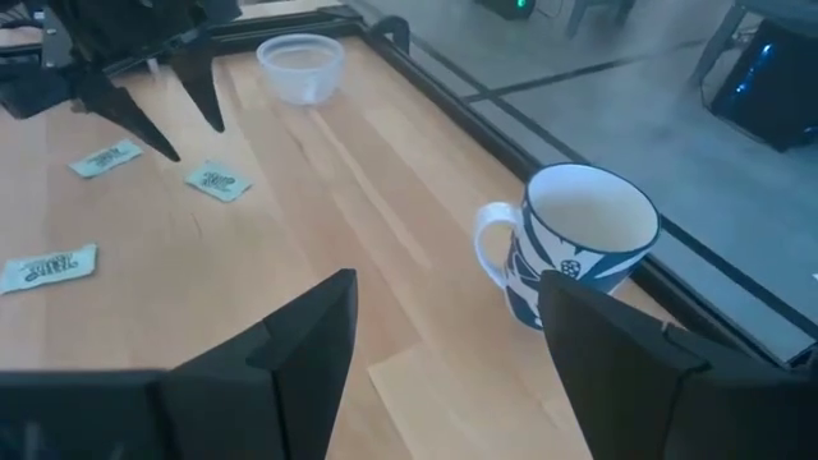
I need the distance from the fingertips to the blue-and-white mug at (583,222).

0.234 m.

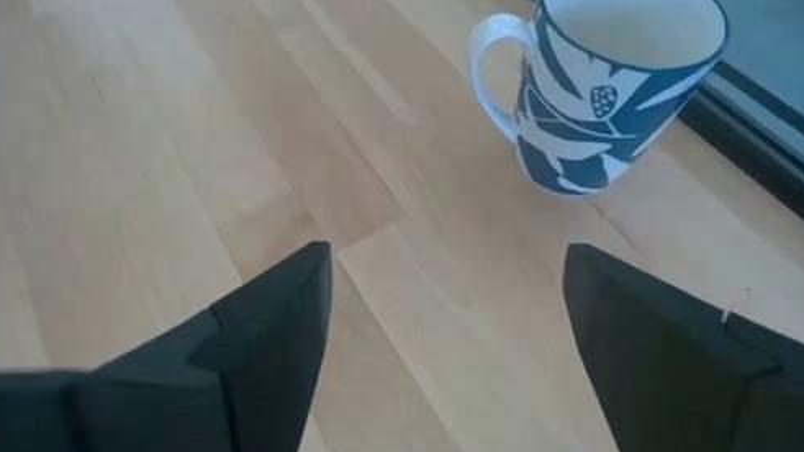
I need the distance from the fingertips to the blue-and-white mug at (623,40).

0.230 m.

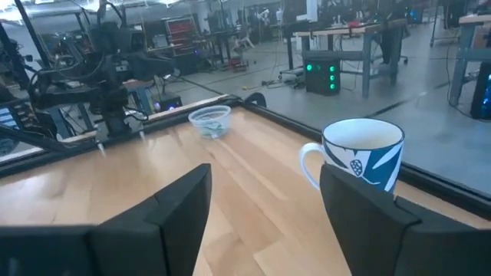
I need the distance from the fingertips to the blue-patterned mug at (369,162).

0.188 m.

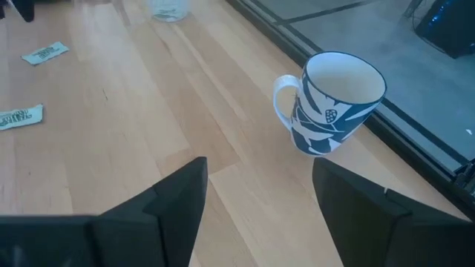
I need the distance from the fingertips to the blue-patterned mug at (340,85).

0.233 m.

